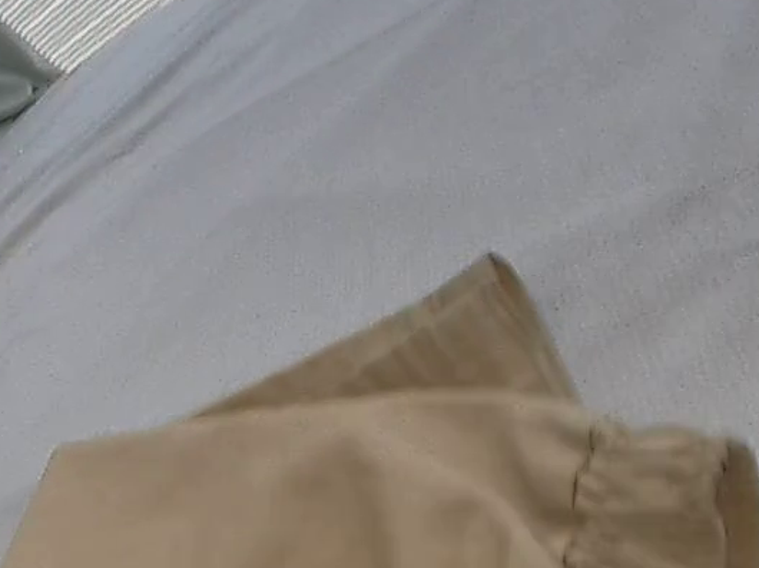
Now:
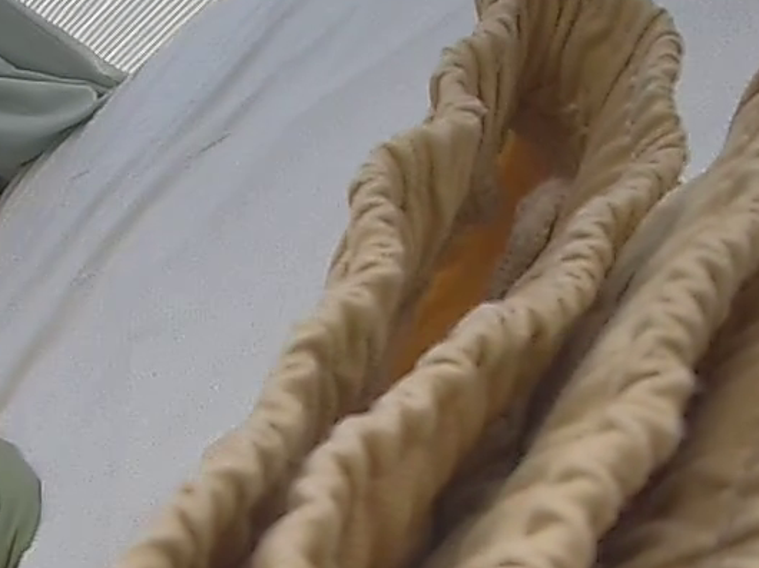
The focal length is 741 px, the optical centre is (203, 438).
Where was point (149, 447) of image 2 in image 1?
[13, 446]
